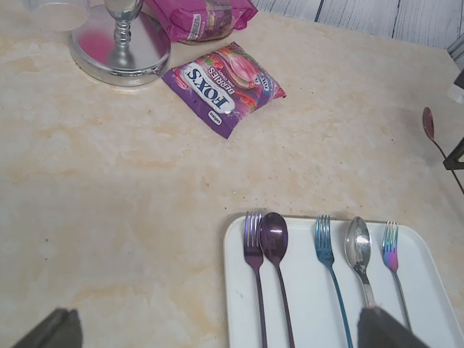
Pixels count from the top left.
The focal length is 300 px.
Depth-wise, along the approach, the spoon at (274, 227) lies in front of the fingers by 20 centimeters.
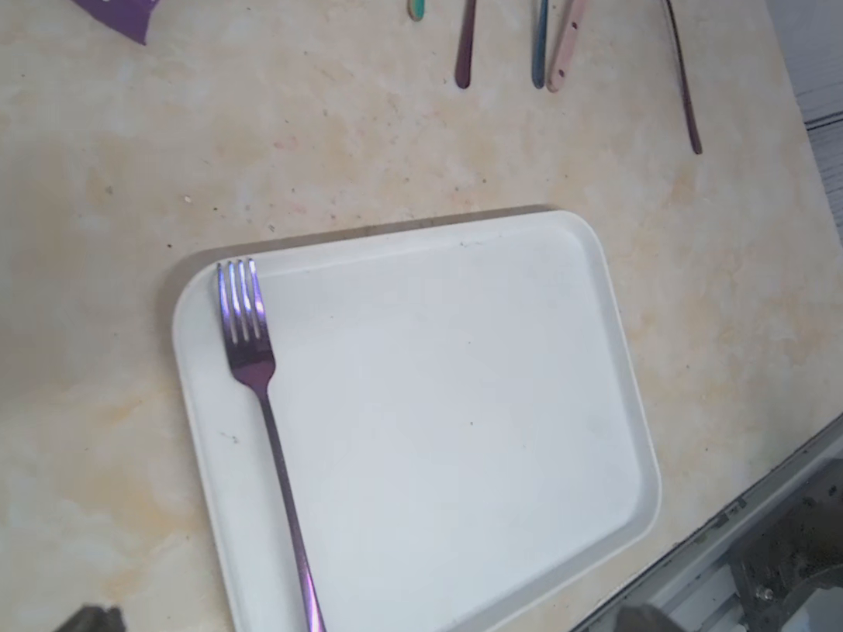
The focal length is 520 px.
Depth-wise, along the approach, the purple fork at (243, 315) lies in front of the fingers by 17 centimeters.
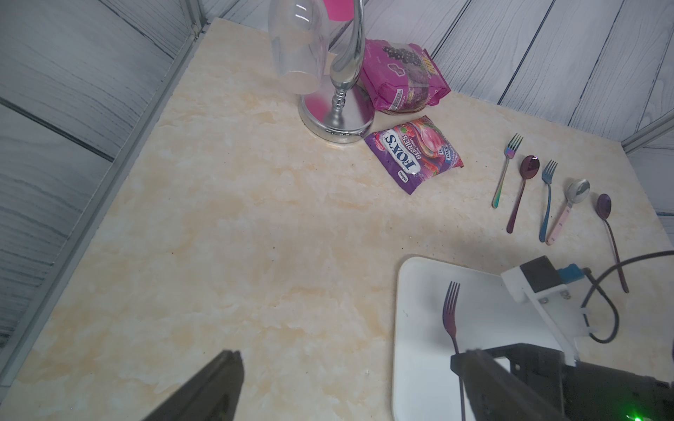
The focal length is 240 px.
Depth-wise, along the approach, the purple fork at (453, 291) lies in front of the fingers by 21 centimeters.
